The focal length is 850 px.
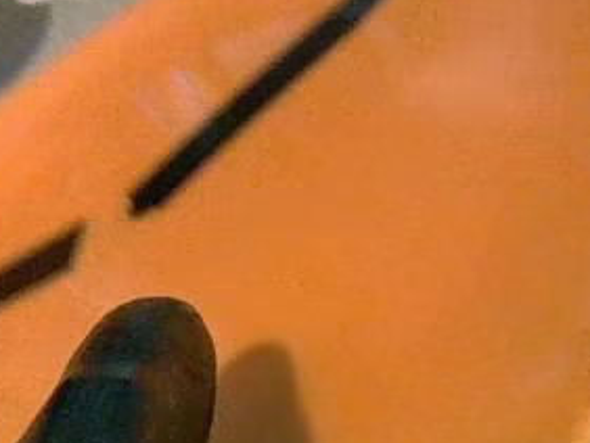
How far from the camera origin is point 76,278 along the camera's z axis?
174mm

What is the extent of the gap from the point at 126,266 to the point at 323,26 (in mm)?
67

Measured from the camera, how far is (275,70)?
0.18m

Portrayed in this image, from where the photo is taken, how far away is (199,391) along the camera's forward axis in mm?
89

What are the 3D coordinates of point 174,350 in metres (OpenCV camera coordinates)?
(-0.012, 0.013, 0.086)

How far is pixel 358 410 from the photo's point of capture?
0.334 ft

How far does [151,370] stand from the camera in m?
0.08

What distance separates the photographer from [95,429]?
0.227 ft

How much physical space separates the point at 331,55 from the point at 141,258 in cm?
5.6

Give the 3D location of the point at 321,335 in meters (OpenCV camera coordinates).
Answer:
(0.004, 0.016, 0.117)

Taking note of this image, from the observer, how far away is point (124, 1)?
34.1cm

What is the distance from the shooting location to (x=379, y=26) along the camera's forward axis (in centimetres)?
16.8

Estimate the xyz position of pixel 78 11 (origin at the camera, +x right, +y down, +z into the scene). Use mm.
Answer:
(-91, -88, 362)

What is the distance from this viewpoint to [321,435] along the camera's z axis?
0.10m

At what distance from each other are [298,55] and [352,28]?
0.046 feet

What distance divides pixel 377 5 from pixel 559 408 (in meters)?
0.12
